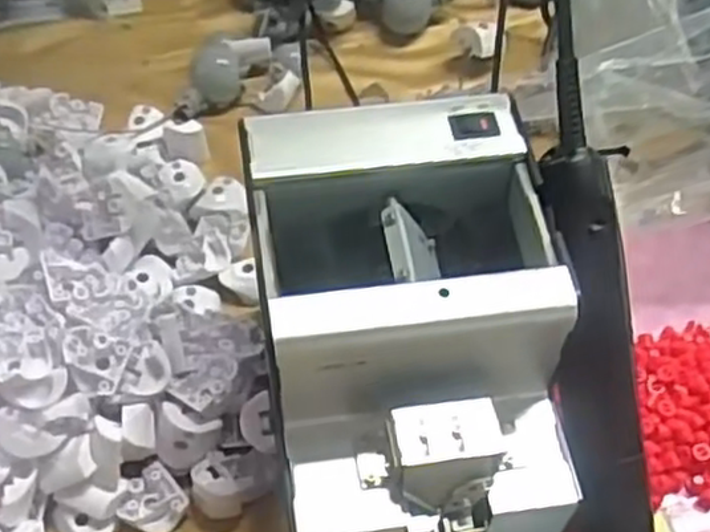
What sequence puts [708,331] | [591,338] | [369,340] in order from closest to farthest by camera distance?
[369,340]
[591,338]
[708,331]

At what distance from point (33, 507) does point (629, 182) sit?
0.404m

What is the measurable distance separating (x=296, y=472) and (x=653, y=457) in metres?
0.201

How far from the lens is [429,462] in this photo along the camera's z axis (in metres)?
0.355

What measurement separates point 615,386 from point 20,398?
284 millimetres

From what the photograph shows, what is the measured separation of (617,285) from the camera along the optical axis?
1.326 ft

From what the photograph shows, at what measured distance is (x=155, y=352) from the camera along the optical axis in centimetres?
44.2

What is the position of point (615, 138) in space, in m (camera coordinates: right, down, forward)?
(0.179, -0.084, 0.623)

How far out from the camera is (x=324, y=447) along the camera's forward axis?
0.381m

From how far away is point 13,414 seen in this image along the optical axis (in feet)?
1.386

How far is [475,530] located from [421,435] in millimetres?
52

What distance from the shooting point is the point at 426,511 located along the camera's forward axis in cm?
36.7

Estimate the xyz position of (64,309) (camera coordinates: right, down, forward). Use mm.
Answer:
(-151, 25, 464)

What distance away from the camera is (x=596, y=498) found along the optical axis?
398 mm

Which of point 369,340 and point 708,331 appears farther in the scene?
point 708,331

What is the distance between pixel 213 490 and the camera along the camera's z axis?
0.426m

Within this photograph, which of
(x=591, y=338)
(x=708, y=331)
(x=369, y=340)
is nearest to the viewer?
(x=369, y=340)

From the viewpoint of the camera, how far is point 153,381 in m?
0.441

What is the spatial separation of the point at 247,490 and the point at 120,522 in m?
0.066

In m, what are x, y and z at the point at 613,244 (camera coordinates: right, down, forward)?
(0.117, -0.008, 0.404)
